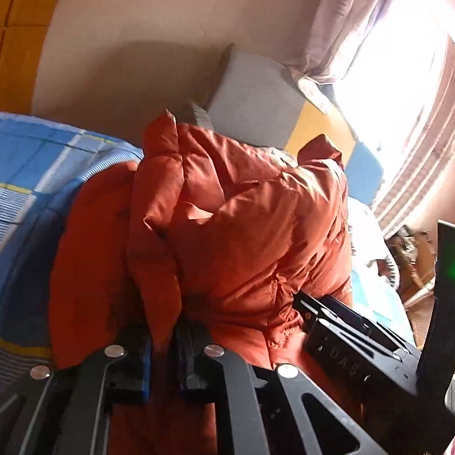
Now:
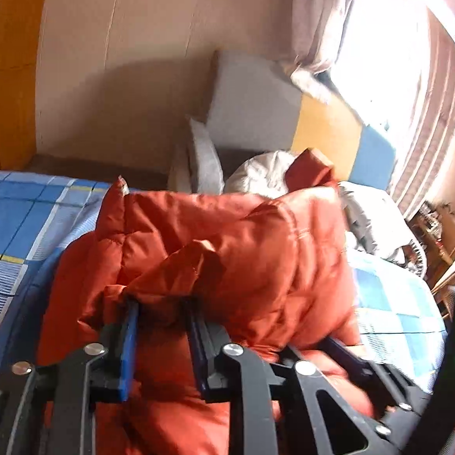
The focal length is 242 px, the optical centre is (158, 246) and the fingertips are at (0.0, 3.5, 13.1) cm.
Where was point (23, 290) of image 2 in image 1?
[31, 217]
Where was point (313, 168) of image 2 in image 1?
[326, 150]
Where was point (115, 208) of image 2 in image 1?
[169, 132]
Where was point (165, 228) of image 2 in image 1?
[217, 159]
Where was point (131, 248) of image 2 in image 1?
[192, 166]
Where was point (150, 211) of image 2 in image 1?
[202, 142]
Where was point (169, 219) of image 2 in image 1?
[220, 153]
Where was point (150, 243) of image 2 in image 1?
[208, 166]
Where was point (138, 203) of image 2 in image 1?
[191, 133]
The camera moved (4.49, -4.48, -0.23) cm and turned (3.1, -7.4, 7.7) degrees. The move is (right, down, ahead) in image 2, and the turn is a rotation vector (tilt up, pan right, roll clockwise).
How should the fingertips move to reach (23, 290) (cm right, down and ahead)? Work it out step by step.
Same point in image 1: (31, 217)
Lens distortion: too large to triangulate
Depth by eye ~ 21.8 cm
Right of the camera ~ -13.9 cm
Down from the camera ~ 4.6 cm
Offset = (right, down, depth) - fingertips = (-13.9, 4.6, 21.8) - (0.0, 3.5, 13.1) = (-13.9, 1.1, 8.7) cm
If I closed now, would that point be between the fingertips? no
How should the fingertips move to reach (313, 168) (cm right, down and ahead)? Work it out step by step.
Same point in image 1: (326, 150)
Lens distortion: too large to triangulate
Depth by eye ~ 18.5 cm
Right of the camera ~ 14.6 cm
Down from the camera ~ -7.4 cm
Offset = (right, down, depth) - fingertips = (14.6, -7.4, 18.5) - (0.0, 3.5, 13.1) = (14.6, -10.9, 5.4) cm
If I closed now, would that point be between the fingertips? no
